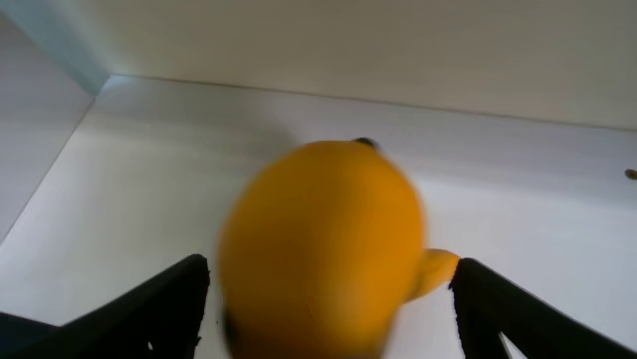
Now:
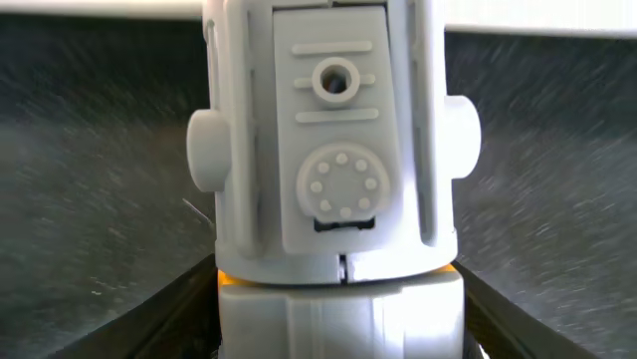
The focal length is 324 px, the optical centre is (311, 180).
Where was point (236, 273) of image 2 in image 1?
moved
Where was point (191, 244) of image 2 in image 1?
out of view
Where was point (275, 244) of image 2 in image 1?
moved
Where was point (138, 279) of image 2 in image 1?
out of view
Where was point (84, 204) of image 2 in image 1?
out of view
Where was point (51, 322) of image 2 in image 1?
out of view
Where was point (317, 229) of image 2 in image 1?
moved
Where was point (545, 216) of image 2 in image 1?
out of view
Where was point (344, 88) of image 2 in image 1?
moved
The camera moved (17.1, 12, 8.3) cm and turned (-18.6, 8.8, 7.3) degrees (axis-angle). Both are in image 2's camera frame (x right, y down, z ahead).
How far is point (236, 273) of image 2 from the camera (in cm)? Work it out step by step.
Same point in image 1: it moved, so can't triangulate
Depth: about 6.6 cm
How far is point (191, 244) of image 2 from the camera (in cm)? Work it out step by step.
Same point in image 1: out of view, so can't triangulate
Depth: about 18.7 cm
